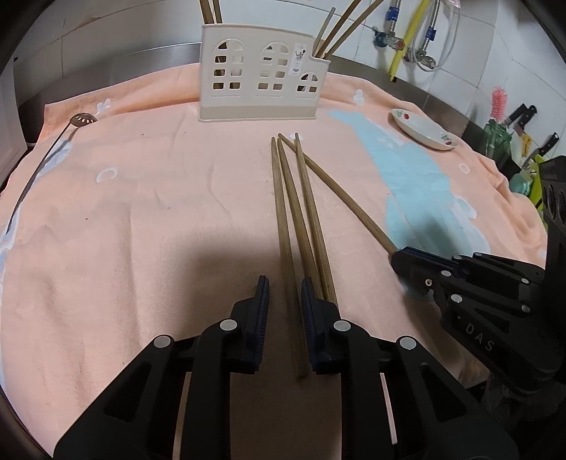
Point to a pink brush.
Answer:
(499,103)

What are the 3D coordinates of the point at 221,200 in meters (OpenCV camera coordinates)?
(-0.050, -0.023, 0.167)

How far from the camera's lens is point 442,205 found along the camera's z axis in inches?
9.19

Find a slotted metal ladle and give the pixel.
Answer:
[82,119]

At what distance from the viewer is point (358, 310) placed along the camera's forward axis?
0.125 metres

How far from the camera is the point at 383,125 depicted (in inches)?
15.95

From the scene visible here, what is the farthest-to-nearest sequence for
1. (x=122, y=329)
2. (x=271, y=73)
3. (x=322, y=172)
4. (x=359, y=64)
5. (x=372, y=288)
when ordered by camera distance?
(x=359, y=64) → (x=271, y=73) → (x=322, y=172) → (x=372, y=288) → (x=122, y=329)

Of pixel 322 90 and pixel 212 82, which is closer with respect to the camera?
pixel 212 82

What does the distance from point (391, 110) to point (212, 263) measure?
51.2cm

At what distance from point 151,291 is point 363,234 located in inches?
6.25

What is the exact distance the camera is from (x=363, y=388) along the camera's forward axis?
0.046m

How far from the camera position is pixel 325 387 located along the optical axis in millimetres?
91

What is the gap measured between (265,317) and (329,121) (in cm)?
34.9

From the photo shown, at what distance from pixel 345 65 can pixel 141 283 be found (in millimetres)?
533

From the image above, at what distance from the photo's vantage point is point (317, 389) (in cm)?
9.0

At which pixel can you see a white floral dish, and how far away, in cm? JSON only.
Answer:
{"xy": [424, 128], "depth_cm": 44.3}

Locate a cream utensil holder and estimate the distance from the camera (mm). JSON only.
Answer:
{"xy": [261, 78], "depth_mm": 242}

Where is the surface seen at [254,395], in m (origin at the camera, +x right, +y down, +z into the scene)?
(-0.015, 0.082, 0.084)

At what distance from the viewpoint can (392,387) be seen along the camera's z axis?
0.173 ft

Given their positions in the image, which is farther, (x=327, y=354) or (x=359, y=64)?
(x=359, y=64)

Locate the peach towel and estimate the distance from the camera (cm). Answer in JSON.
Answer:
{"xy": [141, 219], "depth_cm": 13.8}

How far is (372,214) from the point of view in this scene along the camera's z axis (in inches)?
7.46
